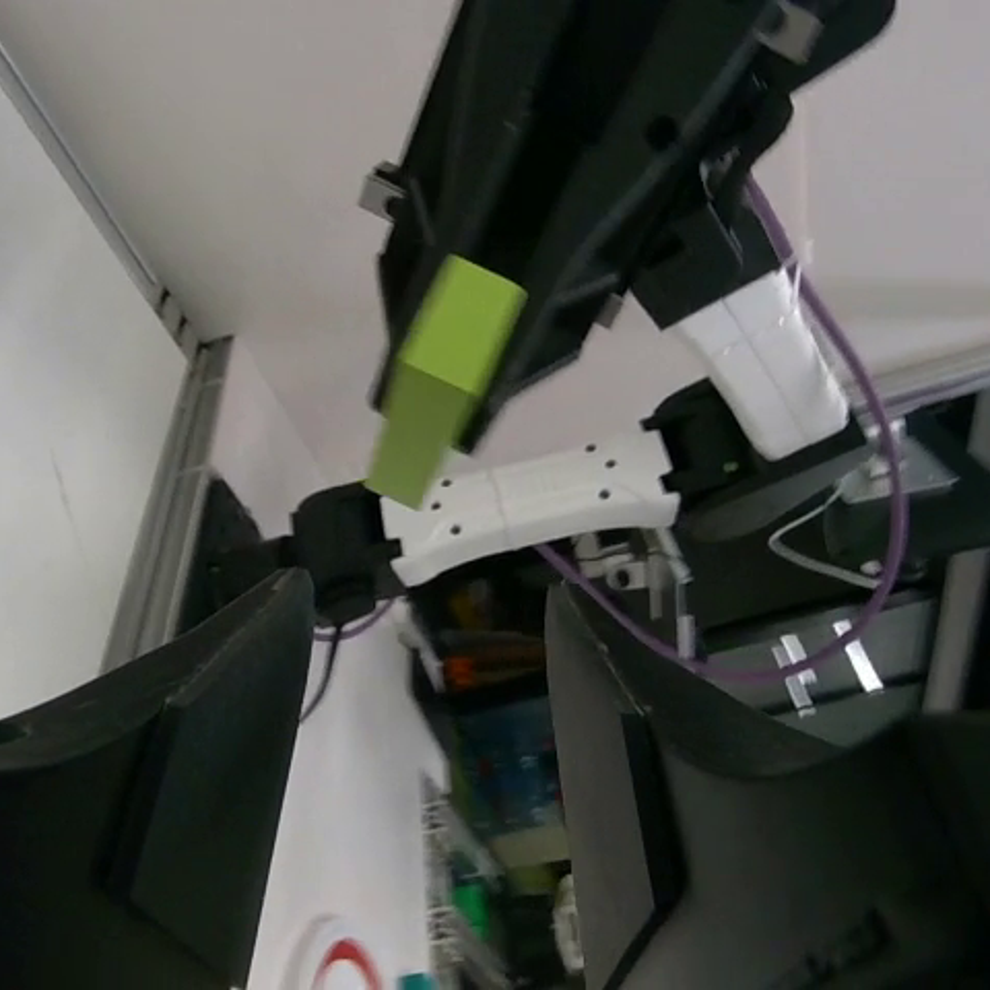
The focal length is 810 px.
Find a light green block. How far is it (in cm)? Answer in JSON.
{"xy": [463, 328], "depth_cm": 13.7}
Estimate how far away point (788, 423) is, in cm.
46.0
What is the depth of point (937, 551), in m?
0.854
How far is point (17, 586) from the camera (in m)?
0.410
